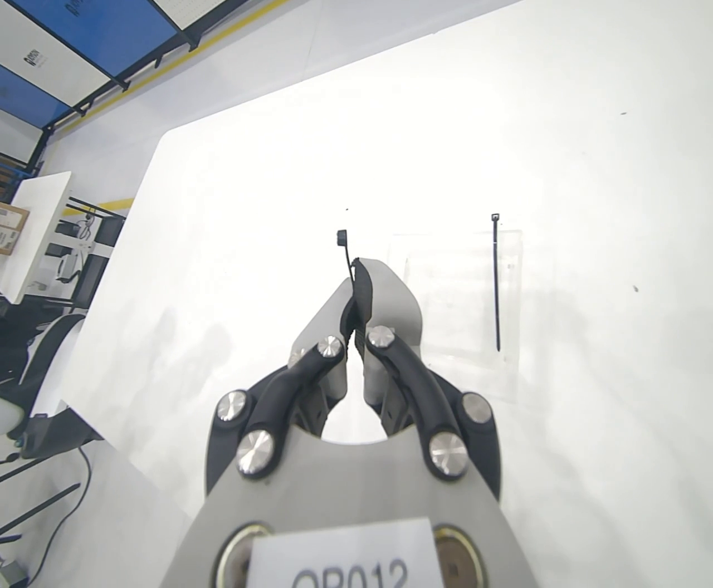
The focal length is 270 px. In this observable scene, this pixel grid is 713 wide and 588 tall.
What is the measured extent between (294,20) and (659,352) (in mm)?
2438

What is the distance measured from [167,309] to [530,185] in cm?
49.4

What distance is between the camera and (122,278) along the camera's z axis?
47.3cm

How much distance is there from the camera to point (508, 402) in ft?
0.58

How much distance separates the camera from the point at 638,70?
0.631 ft

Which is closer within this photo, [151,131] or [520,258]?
[520,258]

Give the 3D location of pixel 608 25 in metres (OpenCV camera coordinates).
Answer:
(0.208, -0.216, 0.209)

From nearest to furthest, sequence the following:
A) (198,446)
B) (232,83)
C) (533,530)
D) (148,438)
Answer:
(533,530) < (198,446) < (148,438) < (232,83)

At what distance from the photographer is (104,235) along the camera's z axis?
2.00 metres

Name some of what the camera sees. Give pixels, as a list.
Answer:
- zip tie (342, 238)
- flat clear plate (445, 335)

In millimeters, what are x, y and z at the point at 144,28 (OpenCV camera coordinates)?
(-2012, -2328, 2253)

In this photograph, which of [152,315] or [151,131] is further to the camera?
[151,131]

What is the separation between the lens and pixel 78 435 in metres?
1.24

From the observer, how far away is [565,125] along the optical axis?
20.7 cm

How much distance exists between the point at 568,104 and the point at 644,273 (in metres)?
0.15

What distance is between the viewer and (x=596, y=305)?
0.560 ft

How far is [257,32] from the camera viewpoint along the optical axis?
185.2 cm

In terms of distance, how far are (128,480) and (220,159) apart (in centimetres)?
193.5
